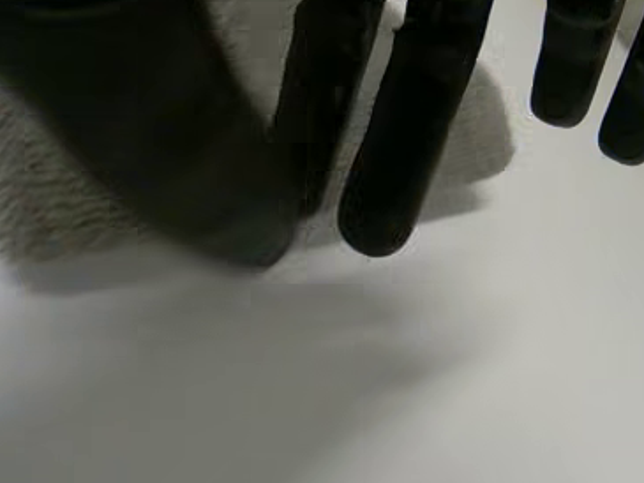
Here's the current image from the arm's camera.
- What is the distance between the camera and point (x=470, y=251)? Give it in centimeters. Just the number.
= 31.8
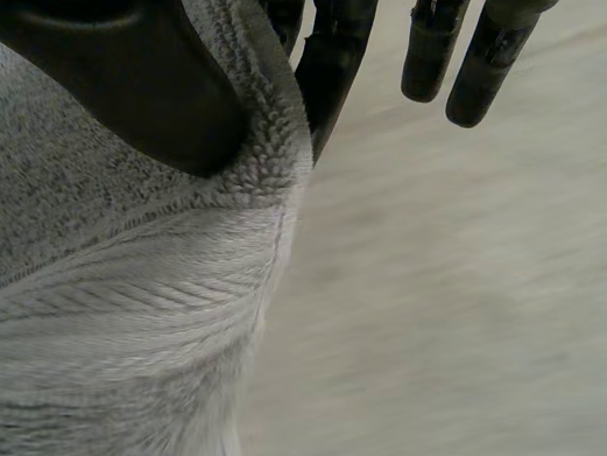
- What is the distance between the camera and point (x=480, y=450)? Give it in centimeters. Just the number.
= 51.5
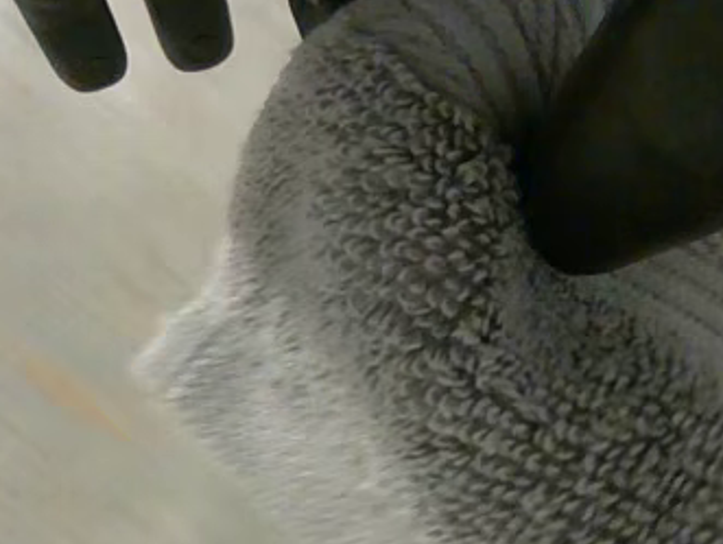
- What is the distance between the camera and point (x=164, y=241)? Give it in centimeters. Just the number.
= 55.3
